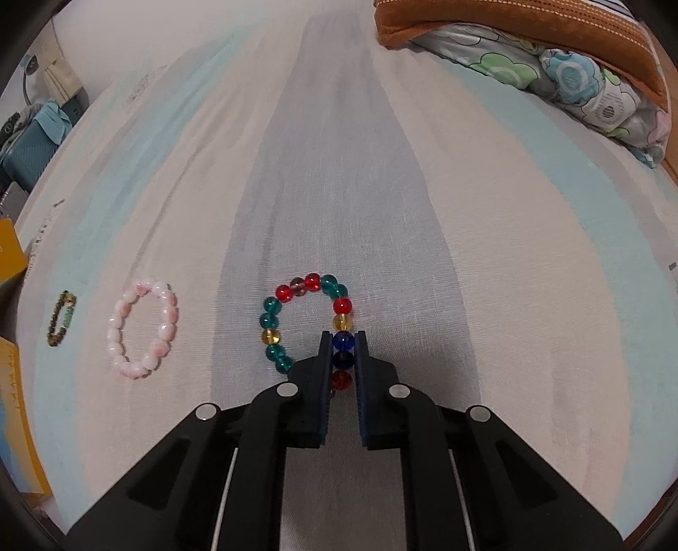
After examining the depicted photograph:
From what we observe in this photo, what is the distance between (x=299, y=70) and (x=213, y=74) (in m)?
0.23

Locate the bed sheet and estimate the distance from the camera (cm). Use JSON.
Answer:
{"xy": [466, 254], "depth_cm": 15.9}

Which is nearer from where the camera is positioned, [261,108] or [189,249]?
[189,249]

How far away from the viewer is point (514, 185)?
0.19 metres

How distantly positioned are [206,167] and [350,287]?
0.657ft

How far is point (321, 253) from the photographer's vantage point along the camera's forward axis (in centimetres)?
16.3

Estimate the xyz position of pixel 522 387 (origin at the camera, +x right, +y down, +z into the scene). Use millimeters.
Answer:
(103, 64, 116)

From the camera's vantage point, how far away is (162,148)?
26.1cm

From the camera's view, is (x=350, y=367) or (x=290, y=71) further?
(x=290, y=71)

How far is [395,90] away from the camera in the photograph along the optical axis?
0.949 feet

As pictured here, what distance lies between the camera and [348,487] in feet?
0.33

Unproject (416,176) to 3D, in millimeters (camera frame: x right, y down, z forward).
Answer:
(57, -81, 196)

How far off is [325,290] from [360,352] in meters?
0.06

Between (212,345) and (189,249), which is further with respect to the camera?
(189,249)

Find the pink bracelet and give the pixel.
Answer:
[141, 329]

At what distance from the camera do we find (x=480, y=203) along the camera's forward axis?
0.18 metres

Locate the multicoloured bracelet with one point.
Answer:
[307, 322]

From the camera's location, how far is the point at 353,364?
111 mm

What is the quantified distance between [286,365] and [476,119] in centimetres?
33.4

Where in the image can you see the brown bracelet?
(62, 319)

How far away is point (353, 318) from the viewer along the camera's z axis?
142 millimetres
